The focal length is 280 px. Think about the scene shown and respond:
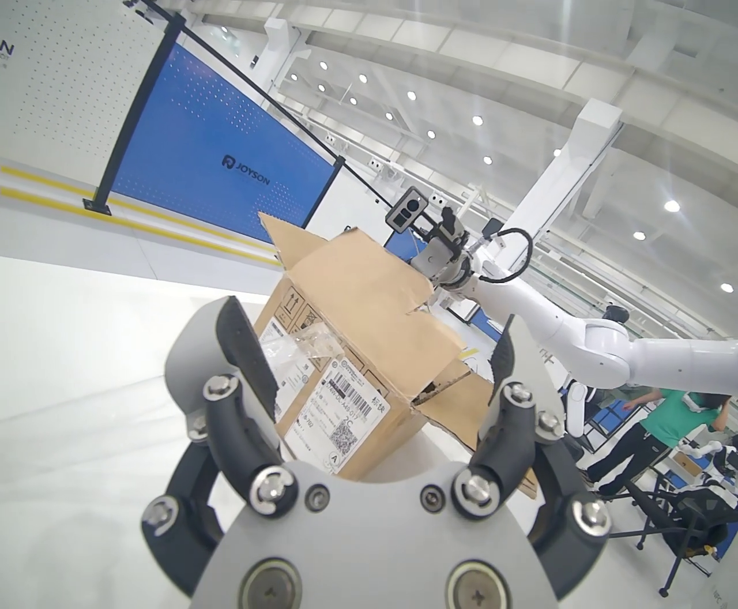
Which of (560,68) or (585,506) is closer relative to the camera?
(585,506)

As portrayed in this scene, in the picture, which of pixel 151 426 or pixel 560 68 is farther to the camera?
pixel 560 68

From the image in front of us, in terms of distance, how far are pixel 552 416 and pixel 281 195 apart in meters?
2.636

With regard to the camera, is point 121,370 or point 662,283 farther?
point 662,283

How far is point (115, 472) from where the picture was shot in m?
0.212

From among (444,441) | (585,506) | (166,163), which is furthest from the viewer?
(166,163)

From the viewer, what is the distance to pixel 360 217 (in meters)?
3.187

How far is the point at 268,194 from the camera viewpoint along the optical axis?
2.282m

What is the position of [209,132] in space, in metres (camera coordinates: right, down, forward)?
(-1.084, -1.120, 1.725)

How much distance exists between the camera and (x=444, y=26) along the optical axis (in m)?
4.605

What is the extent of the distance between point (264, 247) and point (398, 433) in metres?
2.649

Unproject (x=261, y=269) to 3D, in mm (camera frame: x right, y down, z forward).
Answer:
(-995, -313, 2387)

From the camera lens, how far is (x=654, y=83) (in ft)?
10.851

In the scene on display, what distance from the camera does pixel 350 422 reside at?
0.959ft

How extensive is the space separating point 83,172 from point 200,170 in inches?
24.63

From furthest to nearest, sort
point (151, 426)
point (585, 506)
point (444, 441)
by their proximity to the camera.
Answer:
1. point (444, 441)
2. point (151, 426)
3. point (585, 506)

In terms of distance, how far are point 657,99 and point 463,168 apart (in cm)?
359.0

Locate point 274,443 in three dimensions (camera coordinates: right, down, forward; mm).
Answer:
(-29, 40, 77)

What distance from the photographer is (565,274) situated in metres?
6.199

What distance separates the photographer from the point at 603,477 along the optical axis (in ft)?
8.617

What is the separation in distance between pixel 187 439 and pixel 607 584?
2654 mm

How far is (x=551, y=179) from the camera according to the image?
4.623m

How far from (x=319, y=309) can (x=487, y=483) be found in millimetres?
274
